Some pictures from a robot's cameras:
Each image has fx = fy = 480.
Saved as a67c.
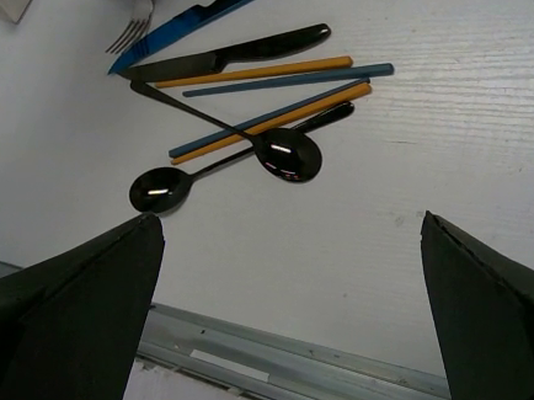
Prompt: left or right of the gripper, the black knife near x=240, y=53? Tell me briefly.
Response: Left, that's it.

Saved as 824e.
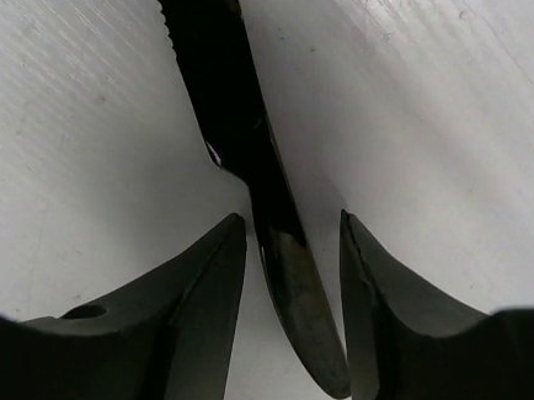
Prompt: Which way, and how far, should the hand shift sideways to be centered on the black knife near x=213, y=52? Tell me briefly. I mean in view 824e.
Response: That's 1.8 cm to the left.

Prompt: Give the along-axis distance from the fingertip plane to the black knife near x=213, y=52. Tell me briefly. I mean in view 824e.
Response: 1.6 cm from the fingertips.

